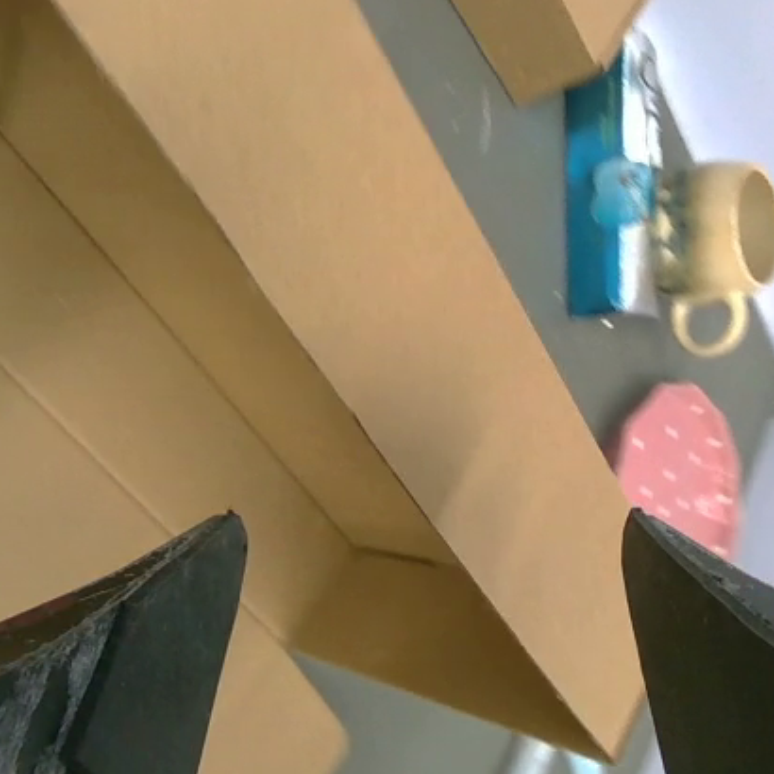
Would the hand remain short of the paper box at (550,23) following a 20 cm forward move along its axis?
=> Yes.
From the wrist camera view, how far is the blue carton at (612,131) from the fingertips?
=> 41.4 cm.
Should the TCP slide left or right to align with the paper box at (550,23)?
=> Right.
